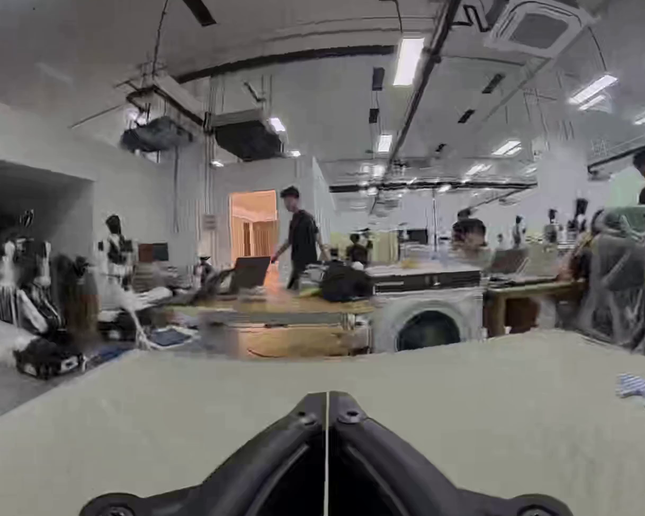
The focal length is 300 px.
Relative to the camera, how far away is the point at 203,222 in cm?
621.0

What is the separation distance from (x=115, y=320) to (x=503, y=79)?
9.294m

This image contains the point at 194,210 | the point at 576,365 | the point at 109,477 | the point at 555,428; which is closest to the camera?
the point at 109,477

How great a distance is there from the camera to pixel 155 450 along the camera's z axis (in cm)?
49.2

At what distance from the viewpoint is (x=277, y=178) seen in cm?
650.8

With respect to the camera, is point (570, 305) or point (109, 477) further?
point (570, 305)

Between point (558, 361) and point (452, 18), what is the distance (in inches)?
147.32

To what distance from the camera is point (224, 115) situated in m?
5.006

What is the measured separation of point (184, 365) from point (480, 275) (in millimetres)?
1458

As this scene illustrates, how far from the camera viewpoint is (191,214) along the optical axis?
19.623ft

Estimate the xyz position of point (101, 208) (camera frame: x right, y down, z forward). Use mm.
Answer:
(-3681, -830, 4139)

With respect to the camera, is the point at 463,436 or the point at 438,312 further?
the point at 438,312

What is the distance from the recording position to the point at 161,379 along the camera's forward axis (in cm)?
88.6

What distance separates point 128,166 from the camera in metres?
4.773

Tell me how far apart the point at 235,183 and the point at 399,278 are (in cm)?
583.2

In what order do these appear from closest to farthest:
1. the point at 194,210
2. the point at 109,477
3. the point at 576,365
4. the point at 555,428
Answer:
the point at 109,477 < the point at 555,428 < the point at 576,365 < the point at 194,210

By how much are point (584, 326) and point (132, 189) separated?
6436 mm

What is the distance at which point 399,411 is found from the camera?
0.683m

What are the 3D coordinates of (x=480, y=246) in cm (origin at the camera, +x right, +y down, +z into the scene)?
(130.5, -9.7, 227.9)

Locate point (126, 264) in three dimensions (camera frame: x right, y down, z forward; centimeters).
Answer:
(-251.7, 7.1, 335.6)

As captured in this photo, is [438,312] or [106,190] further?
[106,190]

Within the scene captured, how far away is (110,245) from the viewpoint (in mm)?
3130

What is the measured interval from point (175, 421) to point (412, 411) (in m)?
0.593
